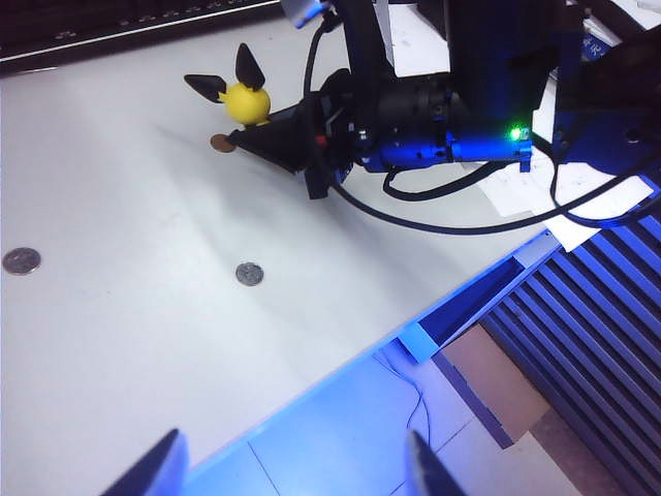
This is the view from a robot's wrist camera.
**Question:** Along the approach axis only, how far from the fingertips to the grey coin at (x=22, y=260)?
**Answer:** 17.0 centimeters

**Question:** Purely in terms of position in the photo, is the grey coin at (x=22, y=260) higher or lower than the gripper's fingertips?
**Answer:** Higher

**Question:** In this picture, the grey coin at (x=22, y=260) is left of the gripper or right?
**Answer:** Left

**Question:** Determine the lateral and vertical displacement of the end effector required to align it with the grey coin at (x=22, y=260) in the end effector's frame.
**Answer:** Left 17.7 centimeters and down 6.0 centimeters

